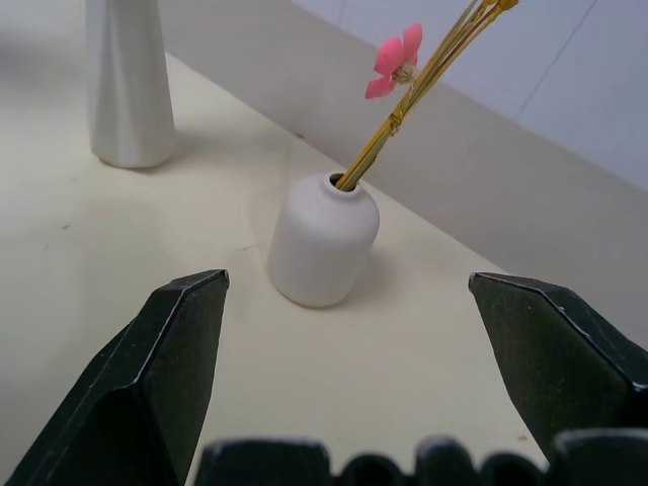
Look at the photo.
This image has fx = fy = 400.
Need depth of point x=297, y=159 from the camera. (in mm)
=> 450 millimeters
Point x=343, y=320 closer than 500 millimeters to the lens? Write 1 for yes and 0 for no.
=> 1
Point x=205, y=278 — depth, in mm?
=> 87 millimeters
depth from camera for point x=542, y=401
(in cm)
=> 7.4 centimeters
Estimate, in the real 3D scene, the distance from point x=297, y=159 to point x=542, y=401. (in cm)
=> 40.2 centimeters
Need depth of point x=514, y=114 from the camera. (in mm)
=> 683 millimeters
